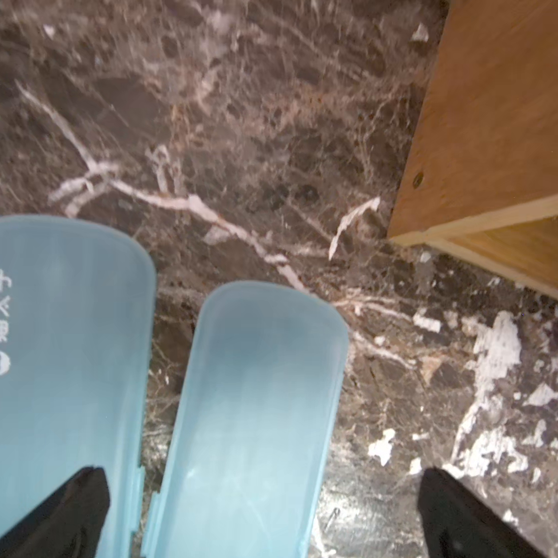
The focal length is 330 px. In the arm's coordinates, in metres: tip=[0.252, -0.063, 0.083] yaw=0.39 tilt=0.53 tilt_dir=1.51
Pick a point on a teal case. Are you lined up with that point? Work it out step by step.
Teal case: at (45, 379)
Where the gripper would land: (230, 415)
Error right in the image: about -0.075 m
Error up in the image: about 0.020 m
Image right, in the arm's axes = (cos(yaw), sin(yaw)) = (cos(0.39), sin(0.39)) = (0.925, 0.380)
Image up, in the arm's axes = (-sin(yaw), cos(yaw)) = (-0.380, 0.925)
Move = error right * image right + error up * image up = -0.075 * (0.925, 0.380) + 0.020 * (-0.380, 0.925) = (-0.077, -0.010) m
Goal = tip + move = (0.252, -0.063) + (-0.077, -0.010) = (0.175, -0.073) m
Length of the move = sqrt((-0.077)^2 + (-0.010)^2) = 0.078 m
Lined up (within 0.02 m)? 0.078 >= 0.02, so no
